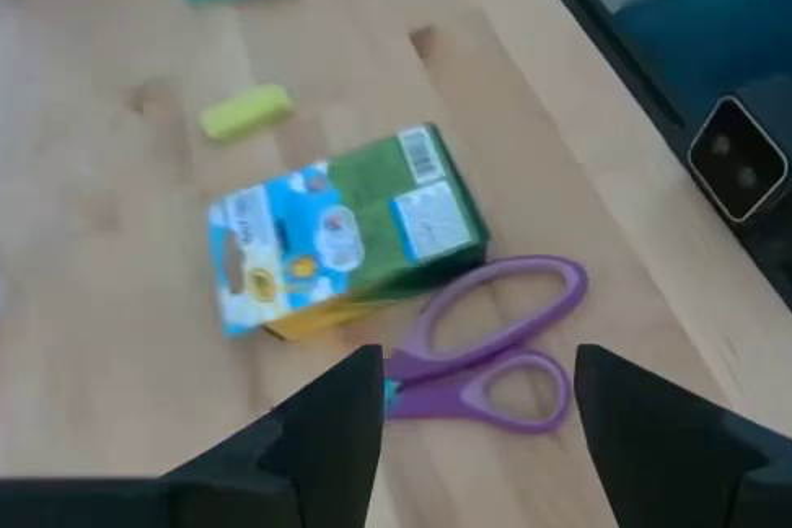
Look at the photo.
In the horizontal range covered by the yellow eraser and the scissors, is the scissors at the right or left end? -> Right.
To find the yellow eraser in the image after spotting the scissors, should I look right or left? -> Left.
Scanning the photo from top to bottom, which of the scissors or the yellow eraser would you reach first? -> The yellow eraser.
